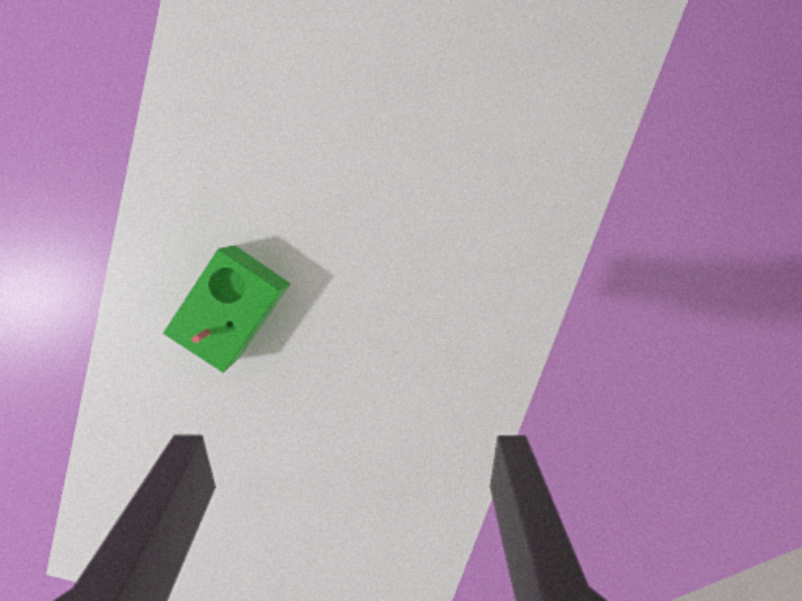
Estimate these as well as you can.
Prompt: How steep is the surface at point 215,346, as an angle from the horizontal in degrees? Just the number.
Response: 0

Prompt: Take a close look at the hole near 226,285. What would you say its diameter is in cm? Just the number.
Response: 2.2

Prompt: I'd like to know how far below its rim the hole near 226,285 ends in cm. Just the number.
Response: 1.0

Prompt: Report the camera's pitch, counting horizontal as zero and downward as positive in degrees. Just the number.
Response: 79

